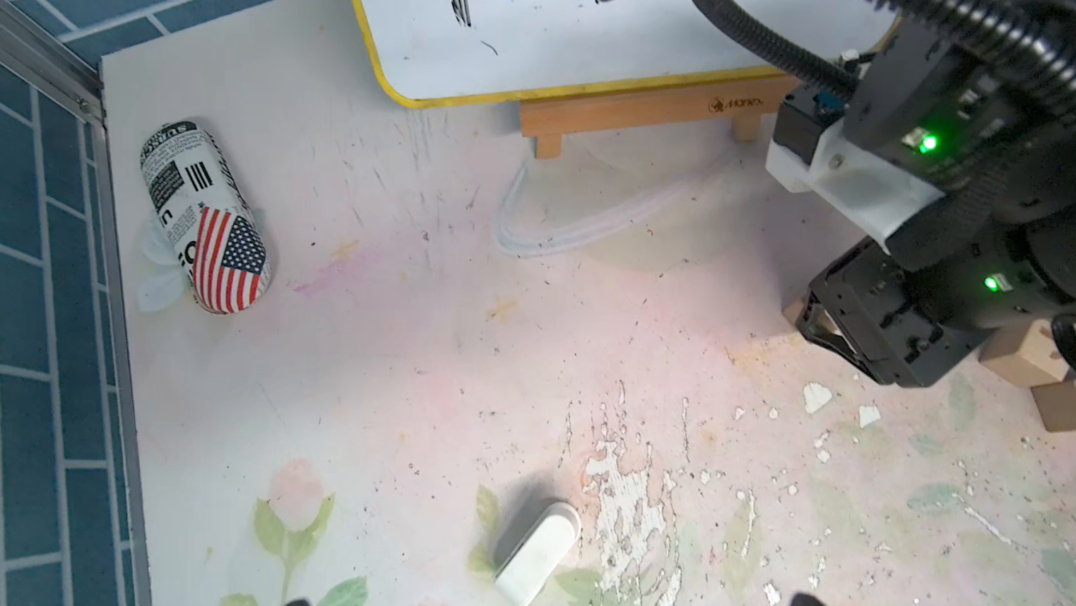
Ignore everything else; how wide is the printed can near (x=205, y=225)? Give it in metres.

0.064 metres

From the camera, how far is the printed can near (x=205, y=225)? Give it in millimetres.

I'd estimate 352 millimetres.

